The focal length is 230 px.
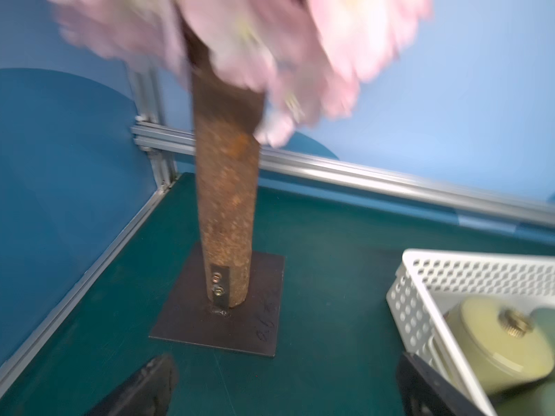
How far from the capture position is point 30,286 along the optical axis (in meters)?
0.267

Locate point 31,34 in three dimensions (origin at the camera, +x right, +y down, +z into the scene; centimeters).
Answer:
(-24.6, -16.3, 25.8)

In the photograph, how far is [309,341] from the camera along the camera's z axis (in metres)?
0.260

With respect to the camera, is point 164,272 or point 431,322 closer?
point 431,322

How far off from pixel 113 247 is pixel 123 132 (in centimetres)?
17.1

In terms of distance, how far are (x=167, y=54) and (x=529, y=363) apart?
1.088 feet

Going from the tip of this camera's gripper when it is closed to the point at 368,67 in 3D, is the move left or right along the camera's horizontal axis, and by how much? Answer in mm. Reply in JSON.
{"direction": "right", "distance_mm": 34}

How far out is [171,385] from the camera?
8.9cm

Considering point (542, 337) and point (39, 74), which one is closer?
point (542, 337)

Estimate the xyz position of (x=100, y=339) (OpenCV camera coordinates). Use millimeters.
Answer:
(-186, 130, 244)

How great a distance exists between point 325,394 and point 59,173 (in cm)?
38.7

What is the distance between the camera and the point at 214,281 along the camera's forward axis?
233 millimetres

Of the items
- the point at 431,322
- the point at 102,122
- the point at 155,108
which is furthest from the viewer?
the point at 155,108

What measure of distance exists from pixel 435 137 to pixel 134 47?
45.6 centimetres

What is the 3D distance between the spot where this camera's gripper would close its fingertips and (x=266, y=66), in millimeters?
112

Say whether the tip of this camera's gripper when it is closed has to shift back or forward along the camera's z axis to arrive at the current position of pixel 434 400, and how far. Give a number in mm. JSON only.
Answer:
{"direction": "back", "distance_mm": 32}

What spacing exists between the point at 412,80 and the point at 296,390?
434mm

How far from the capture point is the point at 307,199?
0.462 m

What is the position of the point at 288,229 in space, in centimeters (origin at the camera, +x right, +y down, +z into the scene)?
(1.9, 3.6, 39.4)

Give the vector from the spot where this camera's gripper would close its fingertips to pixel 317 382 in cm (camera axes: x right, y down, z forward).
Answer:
(3.9, 11.4, 13.9)

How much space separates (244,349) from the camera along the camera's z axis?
0.803 feet

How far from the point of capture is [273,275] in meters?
0.319

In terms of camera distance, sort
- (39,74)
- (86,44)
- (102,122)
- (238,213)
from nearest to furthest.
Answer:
(86,44)
(238,213)
(39,74)
(102,122)

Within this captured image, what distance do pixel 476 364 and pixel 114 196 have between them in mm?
504

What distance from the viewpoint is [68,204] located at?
1.020 ft

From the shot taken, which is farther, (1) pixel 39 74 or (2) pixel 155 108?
(2) pixel 155 108

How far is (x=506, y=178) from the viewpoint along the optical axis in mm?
421
